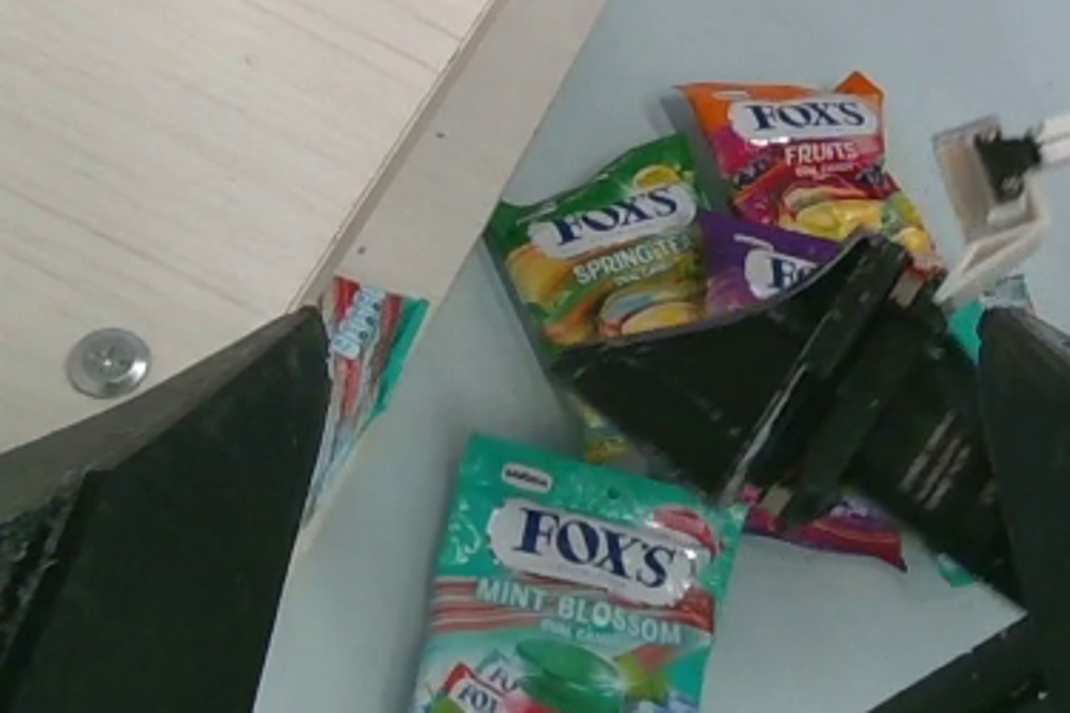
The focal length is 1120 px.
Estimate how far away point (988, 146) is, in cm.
37.7
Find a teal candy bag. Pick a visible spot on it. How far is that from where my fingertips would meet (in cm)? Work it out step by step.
Where the fingertips would meet: at (649, 329), depth ≈ 14.9 cm
Teal candy bag: at (580, 586), depth ≈ 49.9 cm
Forward = object depth - fingertip depth = 49.9 - 14.9 = 35.0 cm
Right of the fingertips ≈ -3.5 cm
Down from the fingertips ≈ 15.7 cm
Straight-line distance = sqrt(forward^2 + right^2 + down^2) = sqrt(35.0^2 + (-3.5)^2 + 15.7^2) = 38.5 cm
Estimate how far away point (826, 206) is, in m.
0.637
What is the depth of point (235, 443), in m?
0.116
